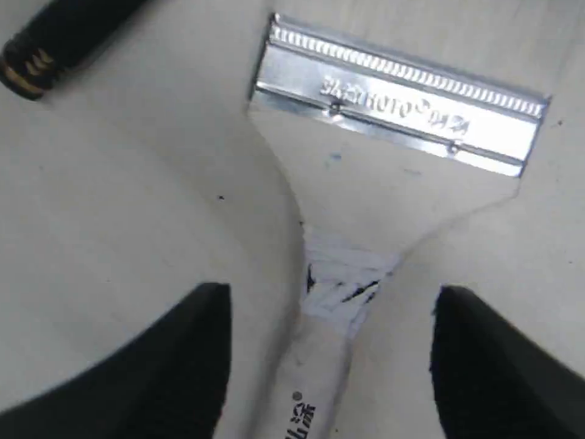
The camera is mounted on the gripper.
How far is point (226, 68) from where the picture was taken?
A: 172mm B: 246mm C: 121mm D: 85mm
A
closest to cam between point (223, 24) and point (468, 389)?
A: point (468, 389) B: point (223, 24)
A
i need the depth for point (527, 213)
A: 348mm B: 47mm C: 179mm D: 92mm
C
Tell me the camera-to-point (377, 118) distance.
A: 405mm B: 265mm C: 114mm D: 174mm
D
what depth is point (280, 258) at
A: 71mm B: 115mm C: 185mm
C
